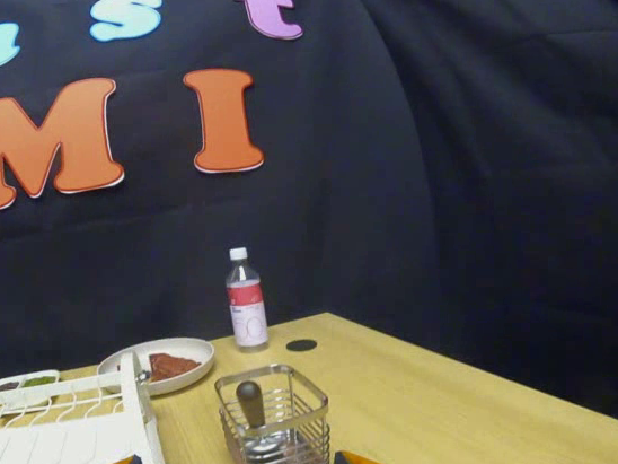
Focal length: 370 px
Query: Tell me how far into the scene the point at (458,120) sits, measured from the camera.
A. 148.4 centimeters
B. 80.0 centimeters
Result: B
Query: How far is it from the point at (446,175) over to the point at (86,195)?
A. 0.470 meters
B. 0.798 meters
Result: B
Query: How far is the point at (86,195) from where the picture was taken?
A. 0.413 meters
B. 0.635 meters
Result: B
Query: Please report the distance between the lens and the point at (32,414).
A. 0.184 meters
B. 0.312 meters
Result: B
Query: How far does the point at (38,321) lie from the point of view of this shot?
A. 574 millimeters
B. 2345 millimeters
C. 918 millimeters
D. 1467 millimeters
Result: A
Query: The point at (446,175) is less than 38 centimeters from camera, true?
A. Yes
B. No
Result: B
